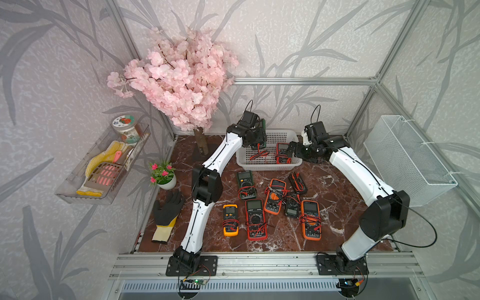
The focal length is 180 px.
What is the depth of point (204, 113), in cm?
74.3
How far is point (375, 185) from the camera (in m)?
0.479
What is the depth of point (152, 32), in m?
0.718
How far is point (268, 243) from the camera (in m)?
0.811
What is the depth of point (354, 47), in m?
0.859
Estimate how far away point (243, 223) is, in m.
0.860
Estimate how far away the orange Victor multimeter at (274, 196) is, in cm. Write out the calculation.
Opposite edges: (270, 213), (279, 178)
Actual size: about 17.7 cm
Size in pixels = sqrt((279 - 270)^2 + (213 - 178)^2) = 36 px
Depth = focal length * actual size / size in pixels = 180 * 17.7 / 36 = 88.5 cm
